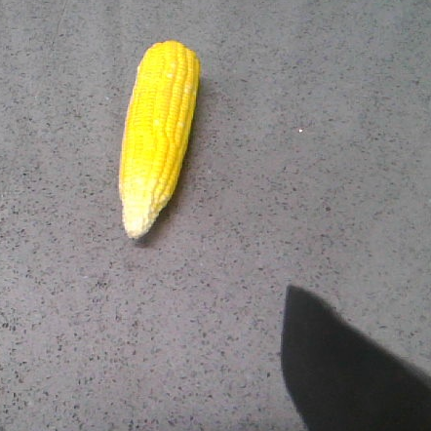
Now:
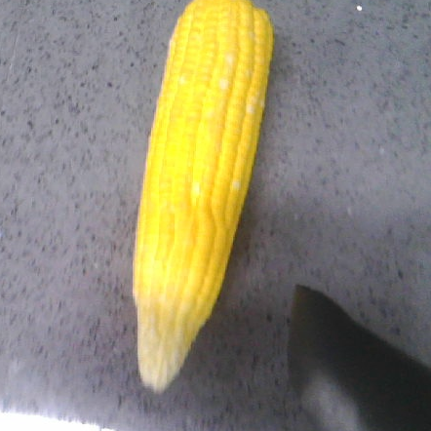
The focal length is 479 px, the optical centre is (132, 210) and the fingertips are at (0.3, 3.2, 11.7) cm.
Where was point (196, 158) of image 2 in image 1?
[155, 108]
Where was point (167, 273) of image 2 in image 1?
[140, 165]
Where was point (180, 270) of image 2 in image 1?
[148, 162]
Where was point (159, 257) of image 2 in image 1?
[135, 157]
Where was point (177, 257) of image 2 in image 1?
[146, 155]
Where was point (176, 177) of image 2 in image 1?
[143, 118]
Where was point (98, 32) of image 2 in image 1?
[93, 80]
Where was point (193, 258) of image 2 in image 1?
[156, 156]
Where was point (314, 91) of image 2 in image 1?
[230, 103]
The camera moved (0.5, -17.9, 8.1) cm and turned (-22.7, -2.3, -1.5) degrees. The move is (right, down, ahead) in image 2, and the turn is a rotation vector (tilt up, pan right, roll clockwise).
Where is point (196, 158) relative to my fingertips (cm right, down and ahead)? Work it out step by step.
Same point in image 1: (155, 108)
Lens distortion: small
Without the rotation = (155, 108) rotated by (22.7, 2.3, 1.5) degrees = (187, -122)
Parallax in y = -122 - 158 = -280 px
Pixels from centre = -122 - 210 = -332 px
Depth = (focal length * move down - pixels from centre * move ahead) / parallax = (479 * (-17.9) - (-332) * 8.1) / (-280) = (-8574.1 - (-2689.2)) / (-280) = -5884.9 / (-280) = 21.0 cm
Right of the camera = (x - centre x) * depth / focal length = (196 - 132) * 21.0 / 479 = 2.8 cm
Down from the camera = (y - centre y) * depth / focal length = (158 - 210) * 21.0 / 479 = -2.3 cm
From the fingertips = (right, down, depth) - fingertips = (2.8, -2.3, 21.0) - (0.3, 3.2, 11.7) = (2.5, -5.5, 9.3) cm
Between the fingers? no
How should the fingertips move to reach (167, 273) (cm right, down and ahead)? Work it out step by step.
Same point in image 1: (140, 165)
Lens distortion: small
Without the rotation = (140, 165) rotated by (22.7, 2.3, 1.5) degrees = (166, -45)
Parallax in y = -45 - 273 = -318 px
Pixels from centre = -45 - 210 = -255 px
Depth = (focal length * move down - pixels from centre * move ahead) / parallax = (479 * (-17.9) - (-255) * 8.1) / (-318) = (-8574.1 - (-2065.5)) / (-318) = -6508.6 / (-318) = 20.5 cm
Right of the camera = (x - centre x) * depth / focal length = (167 - 132) * 20.5 / 479 = 1.5 cm
Down from the camera = (y - centre y) * depth / focal length = (273 - 210) * 20.5 / 479 = 2.7 cm
From the fingertips = (right, down, depth) - fingertips = (1.5, 2.7, 20.5) - (0.3, 3.2, 11.7) = (1.2, -0.5, 8.8) cm
Between the fingers? no
